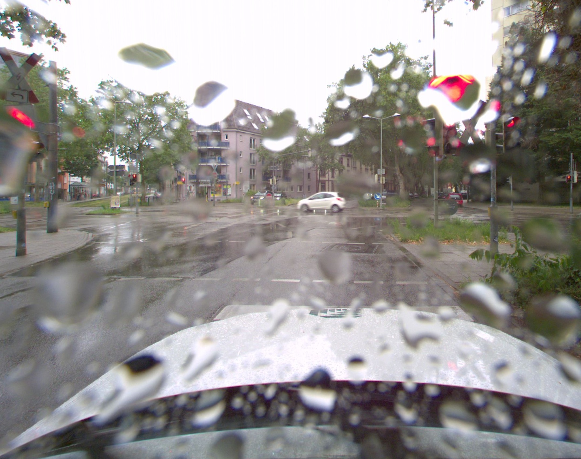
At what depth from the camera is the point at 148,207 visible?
34.7 metres

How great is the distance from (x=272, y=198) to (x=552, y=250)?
27.1m

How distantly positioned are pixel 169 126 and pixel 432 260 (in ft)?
126

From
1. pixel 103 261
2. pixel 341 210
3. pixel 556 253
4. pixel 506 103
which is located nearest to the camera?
pixel 556 253

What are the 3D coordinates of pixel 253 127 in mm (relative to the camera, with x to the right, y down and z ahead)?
(-6579, -18230, 56827)

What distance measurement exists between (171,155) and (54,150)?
94.7ft

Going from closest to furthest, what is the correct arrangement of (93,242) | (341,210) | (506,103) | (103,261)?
1. (506,103)
2. (103,261)
3. (93,242)
4. (341,210)

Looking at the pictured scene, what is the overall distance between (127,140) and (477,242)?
3681cm

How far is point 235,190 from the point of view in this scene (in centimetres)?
5476

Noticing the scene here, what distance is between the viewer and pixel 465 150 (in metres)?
6.40

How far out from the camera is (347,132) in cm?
3247

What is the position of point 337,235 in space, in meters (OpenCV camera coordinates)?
(1.60, 0.18, 10.51)

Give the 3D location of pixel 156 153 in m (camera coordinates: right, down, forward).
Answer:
(-13.96, -8.05, 34.70)

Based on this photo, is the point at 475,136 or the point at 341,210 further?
the point at 341,210

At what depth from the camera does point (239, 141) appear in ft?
178

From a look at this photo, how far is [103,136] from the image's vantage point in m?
32.8

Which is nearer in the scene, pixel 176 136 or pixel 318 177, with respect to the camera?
pixel 176 136

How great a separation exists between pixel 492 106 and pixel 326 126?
33.7 metres

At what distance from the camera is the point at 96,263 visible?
7.48 m

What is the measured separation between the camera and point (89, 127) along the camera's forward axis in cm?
3210

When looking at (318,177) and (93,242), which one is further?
(318,177)

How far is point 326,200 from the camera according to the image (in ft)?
74.3

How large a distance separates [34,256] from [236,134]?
158 ft
